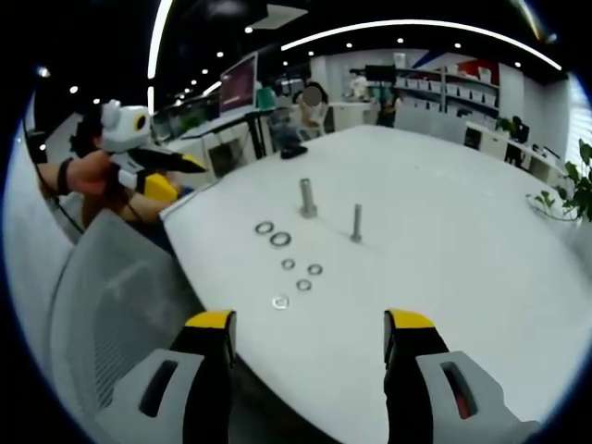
<question>Checking: how far is the spot at column 351, row 173 from my camera right now in cm?</question>
<answer>The spot at column 351, row 173 lies at roughly 48.3 centimeters from the camera.</answer>
<question>Depth to the spot at column 369, row 102, please. Give it in cm.</question>
<answer>The spot at column 369, row 102 is at a depth of 315.8 centimeters.</answer>
<question>Measure the spot at column 243, row 341 to the spot at column 434, row 240, straight line. Give it in cm.</question>
<answer>The direct distance between the spot at column 243, row 341 and the spot at column 434, row 240 works out to 30.2 centimeters.</answer>
<question>Let me check the distance from the spot at column 300, row 356 to the spot at column 410, row 234. Give it in cm.</question>
<answer>Between the spot at column 300, row 356 and the spot at column 410, row 234, the distance is 23.9 centimeters.</answer>
<question>Tell me the distance from the camera to the spot at column 410, row 234. Give it in cm.</question>
<answer>The depth of the spot at column 410, row 234 is 28.1 centimeters.</answer>
<question>Check whether the spot at column 399, row 71 lies at a greater depth than the spot at column 243, row 341. (Y/N)</question>
<answer>Y</answer>
<question>distance from camera to the spot at column 434, row 240 in cm?</question>
<answer>Along the camera's viewing axis, the spot at column 434, row 240 is 26.0 centimeters out.</answer>
